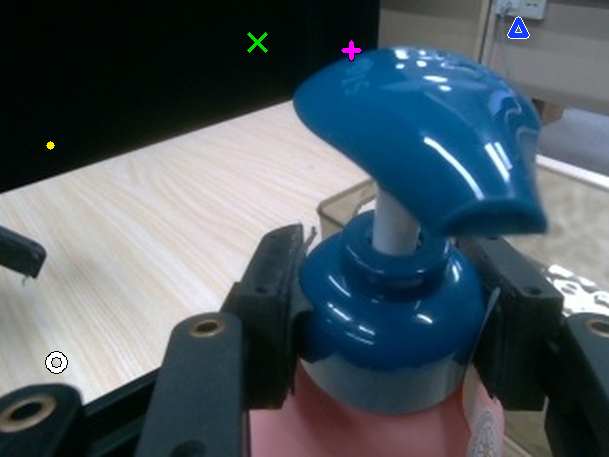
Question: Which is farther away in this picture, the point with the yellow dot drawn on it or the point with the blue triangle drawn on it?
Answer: The point with the blue triangle drawn on it.

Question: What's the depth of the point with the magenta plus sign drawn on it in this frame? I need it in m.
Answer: 1.40 meters.

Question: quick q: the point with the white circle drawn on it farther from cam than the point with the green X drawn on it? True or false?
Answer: False.

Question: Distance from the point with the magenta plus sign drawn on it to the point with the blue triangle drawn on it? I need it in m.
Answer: 0.61 meters.

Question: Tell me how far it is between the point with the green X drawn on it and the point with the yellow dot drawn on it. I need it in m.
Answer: 0.67 meters.

